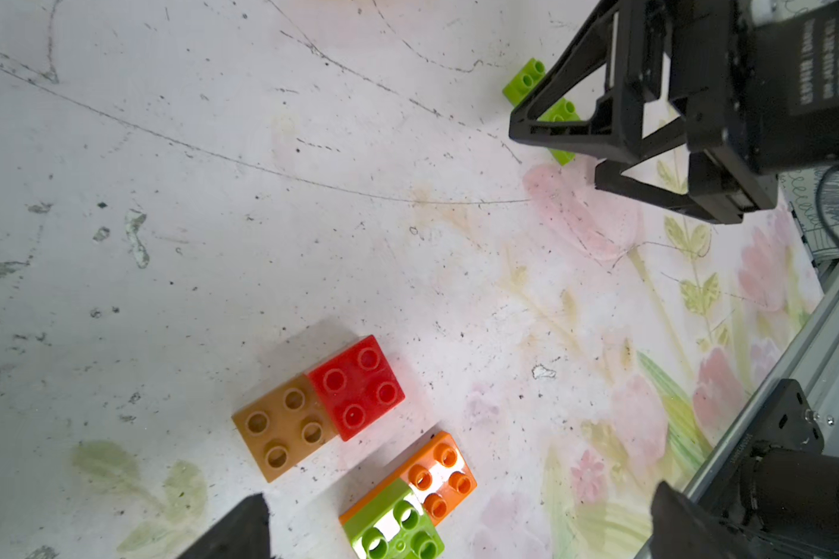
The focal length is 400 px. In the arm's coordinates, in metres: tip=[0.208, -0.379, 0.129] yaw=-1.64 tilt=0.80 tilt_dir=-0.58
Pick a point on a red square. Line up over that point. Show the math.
Red square: pixel (357, 386)
Where the gripper would land: (357, 446)
Gap right in the image ≈ -0.008 m
Gap up in the image ≈ 0.028 m
Image right, in the arm's axes = (cos(yaw), sin(yaw)) = (cos(-1.64), sin(-1.64)) = (-0.069, -0.998)
Image up, in the arm's axes = (-sin(yaw), cos(yaw)) = (0.998, -0.069)
Move = gap right × image right + gap up × image up = -0.008 × (-0.069, -0.998) + 0.028 × (0.998, -0.069) = (0.028, 0.006) m
Target = tip + move = (0.208, -0.379) + (0.028, 0.006) = (0.236, -0.373) m
Length of the move = √(0.028² + 0.006²) = 0.029 m
Lined up before the move (within 0.02 m)? 0.029 ≥ 0.02, so no
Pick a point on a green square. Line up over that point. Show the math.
Green square: pixel (394, 540)
Where the gripper would land: (357, 446)
Gap right in the image ≈ 0.012 m
Gap up in the image ≈ -0.033 m
Image right, in the arm's axes = (cos(yaw), sin(yaw)) = (cos(-1.64), sin(-1.64)) = (-0.069, -0.998)
Image up, in the arm's axes = (-sin(yaw), cos(yaw)) = (0.998, -0.069)
Move = gap right × image right + gap up × image up = 0.012 × (-0.069, -0.998) + (-0.033) × (0.998, -0.069) = (-0.034, -0.010) m
Target = tip + move = (0.208, -0.379) + (-0.034, -0.010) = (0.174, -0.389) m
Length of the move = √((-0.034)² + (-0.010)²) = 0.035 m
Lined up before the move (within 0.02 m)? 0.035 ≥ 0.02, so no
